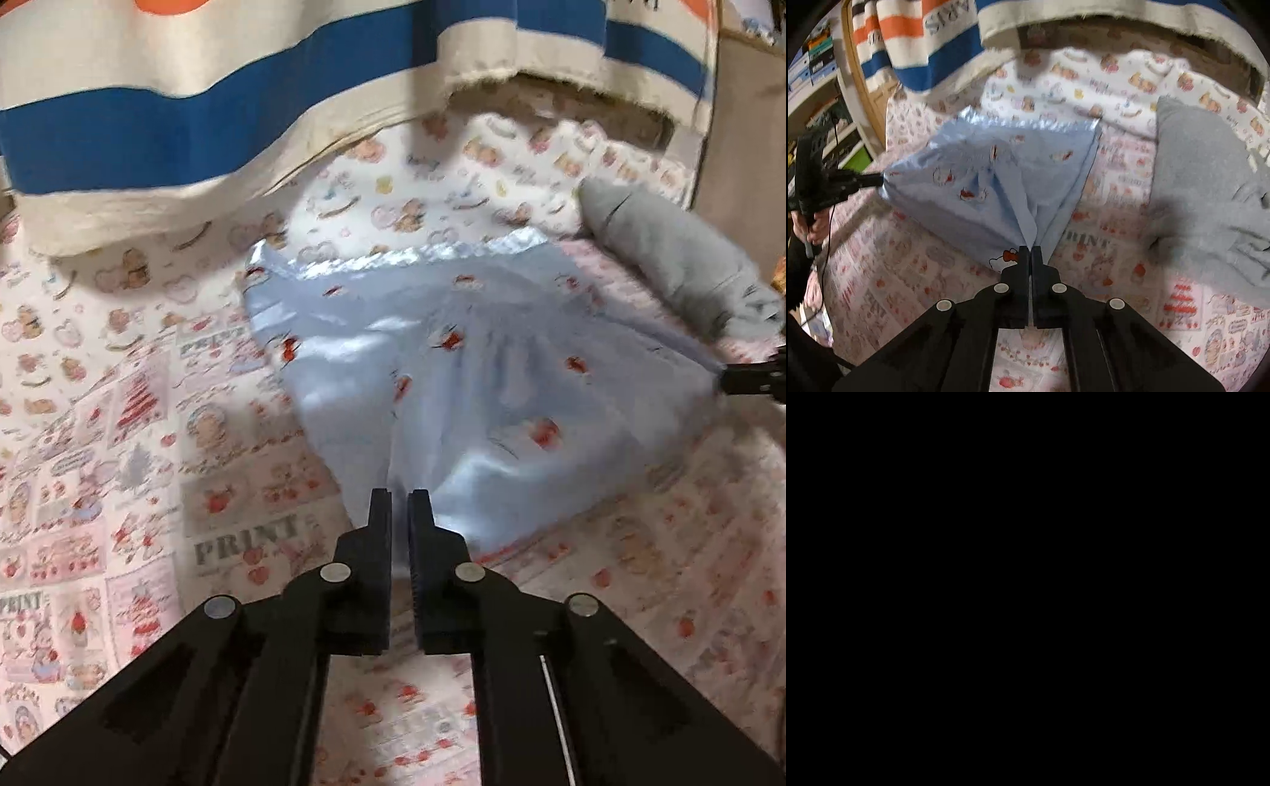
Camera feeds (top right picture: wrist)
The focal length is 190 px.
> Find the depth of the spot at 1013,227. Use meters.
0.153 meters
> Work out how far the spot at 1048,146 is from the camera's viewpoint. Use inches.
10.1 inches
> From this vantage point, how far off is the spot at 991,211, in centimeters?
16.4 centimeters
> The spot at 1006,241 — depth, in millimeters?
147 millimeters
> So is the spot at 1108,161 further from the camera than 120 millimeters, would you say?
yes
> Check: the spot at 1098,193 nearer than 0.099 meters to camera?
no
